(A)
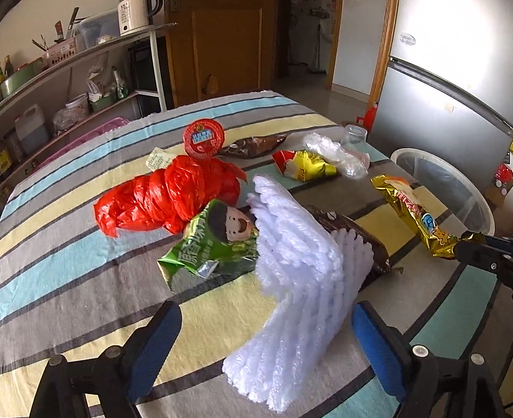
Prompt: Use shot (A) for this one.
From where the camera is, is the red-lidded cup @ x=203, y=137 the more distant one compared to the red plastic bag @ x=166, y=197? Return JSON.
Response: {"result": true}

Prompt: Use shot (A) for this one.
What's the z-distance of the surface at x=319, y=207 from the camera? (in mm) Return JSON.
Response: {"result_mm": 196}

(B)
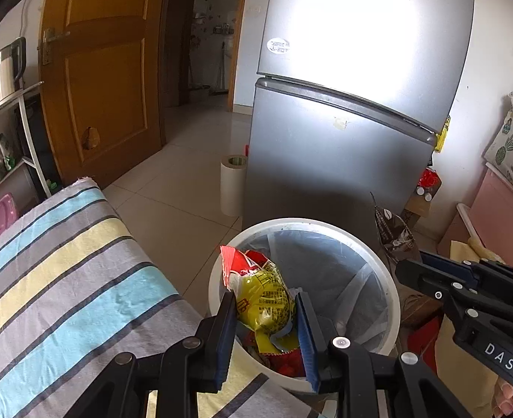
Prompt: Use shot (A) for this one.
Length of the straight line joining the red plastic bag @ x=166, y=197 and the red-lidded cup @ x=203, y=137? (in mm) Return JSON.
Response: {"result_mm": 111}

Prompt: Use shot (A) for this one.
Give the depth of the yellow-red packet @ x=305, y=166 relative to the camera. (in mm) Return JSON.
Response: {"result_mm": 212}

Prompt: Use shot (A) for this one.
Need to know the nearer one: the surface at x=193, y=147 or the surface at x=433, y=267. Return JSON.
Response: {"result": "surface at x=433, y=267"}

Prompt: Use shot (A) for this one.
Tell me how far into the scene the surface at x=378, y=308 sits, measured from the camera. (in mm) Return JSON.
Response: {"result_mm": 128}

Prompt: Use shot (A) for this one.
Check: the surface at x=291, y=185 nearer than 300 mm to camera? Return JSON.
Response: {"result": true}

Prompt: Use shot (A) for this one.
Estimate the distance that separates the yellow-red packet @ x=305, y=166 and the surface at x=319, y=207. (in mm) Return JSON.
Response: {"result_mm": 43}

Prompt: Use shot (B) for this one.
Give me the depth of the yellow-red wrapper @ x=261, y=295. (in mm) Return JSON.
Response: {"result_mm": 101}

